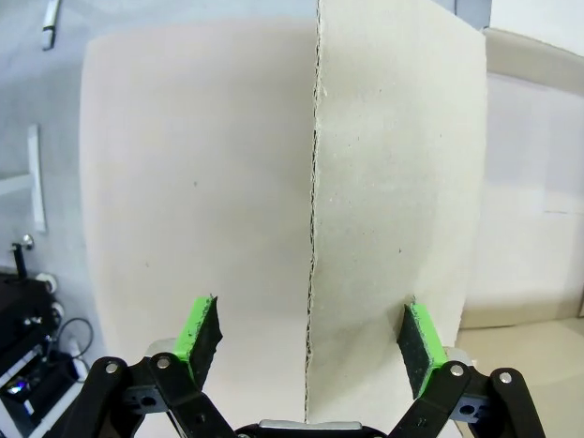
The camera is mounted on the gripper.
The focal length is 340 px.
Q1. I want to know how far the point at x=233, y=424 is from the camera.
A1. That's 35.0 cm.

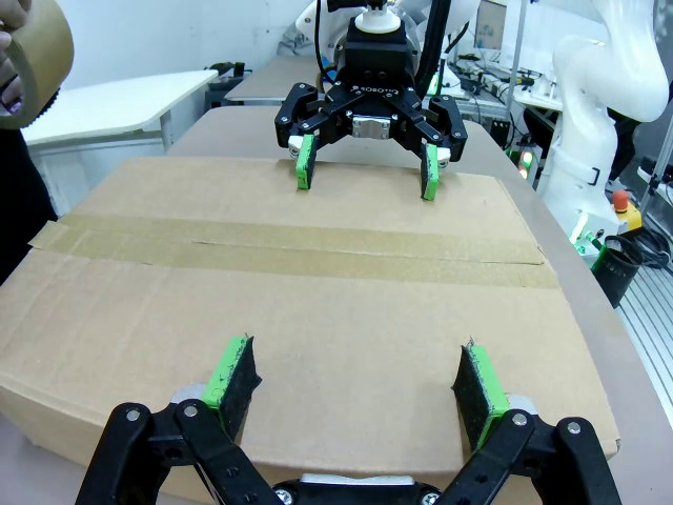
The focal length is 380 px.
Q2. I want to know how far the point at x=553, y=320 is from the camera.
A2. That's 17.5 cm.

